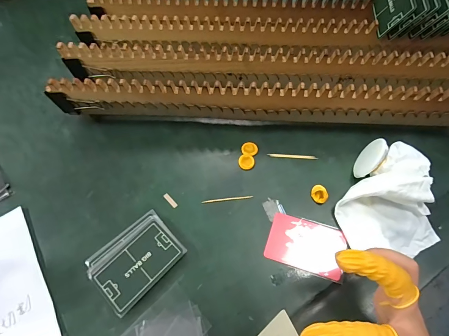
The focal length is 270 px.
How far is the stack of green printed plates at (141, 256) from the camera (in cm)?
30.3
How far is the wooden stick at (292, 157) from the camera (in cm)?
36.2
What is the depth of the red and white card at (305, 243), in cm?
31.2
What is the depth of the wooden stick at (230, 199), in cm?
33.7
